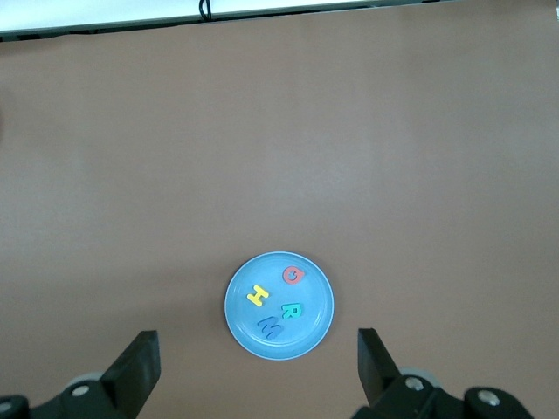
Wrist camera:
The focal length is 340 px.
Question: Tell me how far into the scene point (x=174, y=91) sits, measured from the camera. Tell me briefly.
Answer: Point (x=174, y=91) sits 0.630m from the camera.

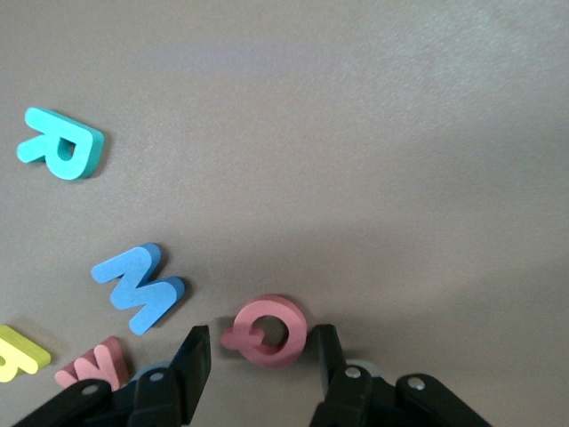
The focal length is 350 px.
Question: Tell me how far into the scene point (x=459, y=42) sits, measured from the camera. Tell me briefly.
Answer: Point (x=459, y=42) sits 0.130m from the camera.

